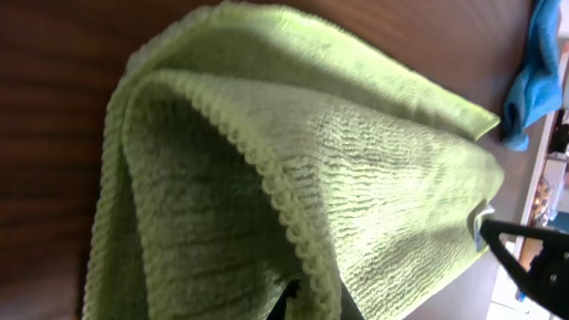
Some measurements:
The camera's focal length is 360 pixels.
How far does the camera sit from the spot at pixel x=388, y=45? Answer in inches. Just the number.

7.0

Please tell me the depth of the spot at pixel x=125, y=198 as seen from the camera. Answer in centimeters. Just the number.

9.1

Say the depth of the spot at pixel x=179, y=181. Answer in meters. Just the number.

0.091

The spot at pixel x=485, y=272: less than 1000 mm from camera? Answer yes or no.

Yes

